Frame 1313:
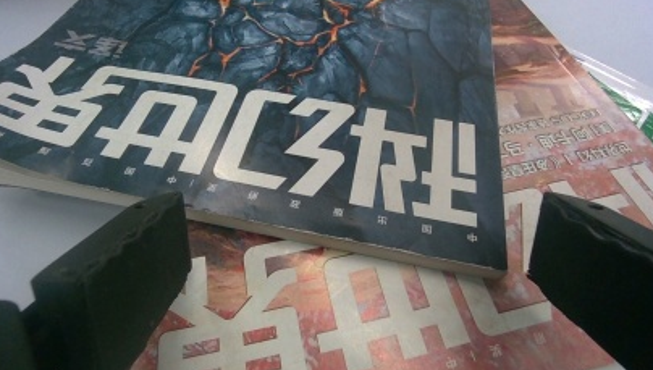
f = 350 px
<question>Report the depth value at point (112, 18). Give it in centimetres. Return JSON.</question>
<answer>{"result_cm": 14.9}</answer>
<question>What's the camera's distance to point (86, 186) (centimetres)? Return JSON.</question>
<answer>{"result_cm": 10.8}</answer>
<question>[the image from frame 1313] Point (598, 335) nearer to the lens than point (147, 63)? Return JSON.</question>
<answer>{"result": true}</answer>
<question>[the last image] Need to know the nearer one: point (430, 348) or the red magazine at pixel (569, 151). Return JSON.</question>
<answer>{"result": "point (430, 348)"}</answer>
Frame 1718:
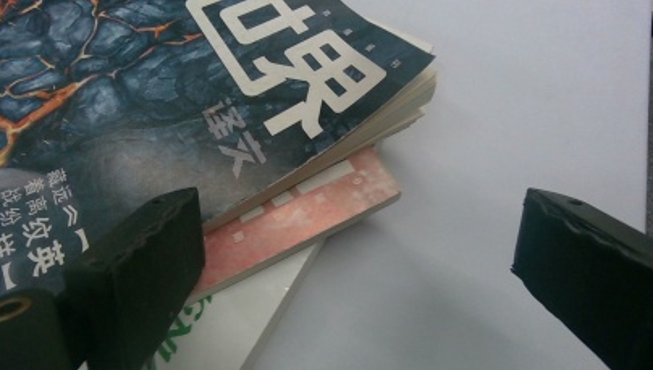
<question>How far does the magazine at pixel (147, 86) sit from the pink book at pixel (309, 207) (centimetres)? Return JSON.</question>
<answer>{"result_cm": 6.3}</answer>
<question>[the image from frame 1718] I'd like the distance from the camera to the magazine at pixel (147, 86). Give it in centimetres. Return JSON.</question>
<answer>{"result_cm": 10.8}</answer>
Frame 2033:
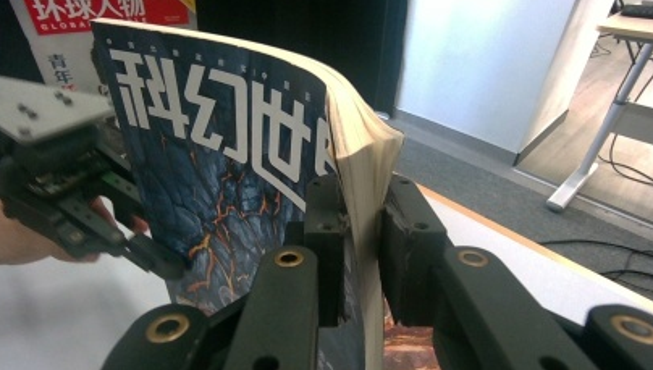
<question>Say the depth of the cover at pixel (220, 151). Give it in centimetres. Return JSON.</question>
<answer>{"result_cm": 17.2}</answer>
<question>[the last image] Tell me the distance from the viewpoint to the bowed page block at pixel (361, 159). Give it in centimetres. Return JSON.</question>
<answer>{"result_cm": 8.4}</answer>
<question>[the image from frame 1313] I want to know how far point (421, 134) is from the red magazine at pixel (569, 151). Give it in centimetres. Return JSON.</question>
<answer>{"result_cm": 5.7}</answer>
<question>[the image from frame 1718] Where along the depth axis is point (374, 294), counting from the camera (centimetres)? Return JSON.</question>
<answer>{"result_cm": 12.0}</answer>
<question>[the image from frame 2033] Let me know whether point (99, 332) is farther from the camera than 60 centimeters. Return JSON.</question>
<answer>{"result": false}</answer>
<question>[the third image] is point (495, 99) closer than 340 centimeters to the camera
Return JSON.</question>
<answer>{"result": true}</answer>
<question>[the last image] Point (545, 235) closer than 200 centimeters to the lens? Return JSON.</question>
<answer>{"result": true}</answer>
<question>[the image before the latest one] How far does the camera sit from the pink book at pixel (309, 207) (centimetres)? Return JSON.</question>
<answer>{"result_cm": 10.6}</answer>
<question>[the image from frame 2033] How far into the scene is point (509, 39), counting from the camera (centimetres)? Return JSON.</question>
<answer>{"result_cm": 153.9}</answer>
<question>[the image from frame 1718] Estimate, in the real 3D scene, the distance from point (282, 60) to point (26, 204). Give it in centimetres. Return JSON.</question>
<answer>{"result_cm": 8.3}</answer>
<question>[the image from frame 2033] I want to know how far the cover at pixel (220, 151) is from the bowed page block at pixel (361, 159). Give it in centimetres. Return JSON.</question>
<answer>{"result_cm": 10.7}</answer>
